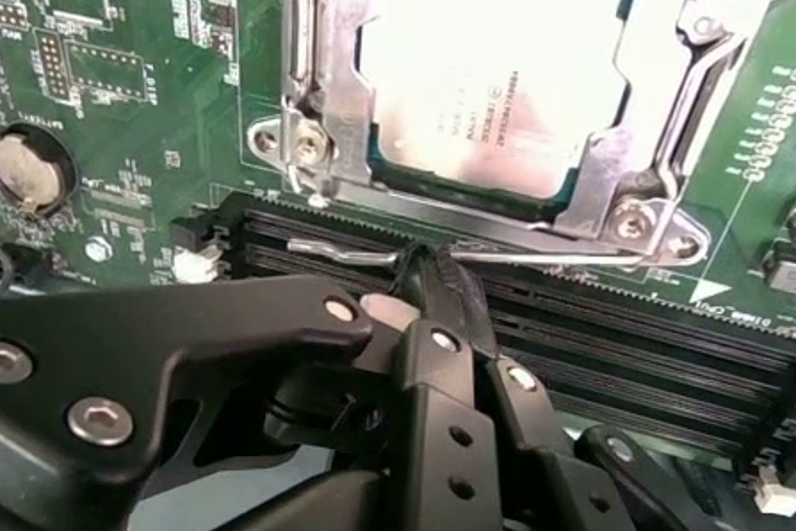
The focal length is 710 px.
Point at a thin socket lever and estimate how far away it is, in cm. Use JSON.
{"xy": [535, 257], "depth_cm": 16.0}
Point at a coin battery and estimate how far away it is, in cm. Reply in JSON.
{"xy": [34, 164], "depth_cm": 18.1}
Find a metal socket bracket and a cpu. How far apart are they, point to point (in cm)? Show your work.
Metal socket bracket: at (656, 129), depth ≈ 13.0 cm
Cpu: at (504, 65), depth ≈ 12.8 cm
Difference across the image ≈ 3.1 cm
Depth difference = 13.0 − 12.8 = 0.2 cm
Distance = √(difference across the image² + depth difference²) = √(3.1² + 0.2²) = 3.1 cm
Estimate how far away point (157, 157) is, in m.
0.18
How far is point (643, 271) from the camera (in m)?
0.16
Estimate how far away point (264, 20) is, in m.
0.14
